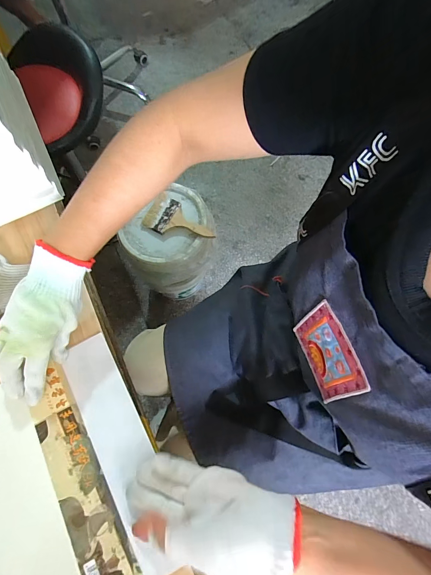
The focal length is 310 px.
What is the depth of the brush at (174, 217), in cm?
82.5
